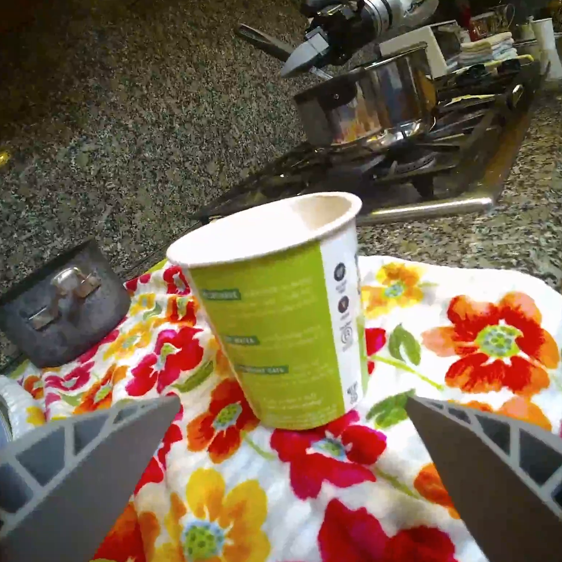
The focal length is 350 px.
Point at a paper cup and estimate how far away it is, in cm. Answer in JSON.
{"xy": [271, 271], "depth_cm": 12.2}
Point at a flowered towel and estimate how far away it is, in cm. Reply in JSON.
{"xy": [322, 545], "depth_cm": 12.5}
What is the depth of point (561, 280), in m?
0.204
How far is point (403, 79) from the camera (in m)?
0.402
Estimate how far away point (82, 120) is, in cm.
53.7
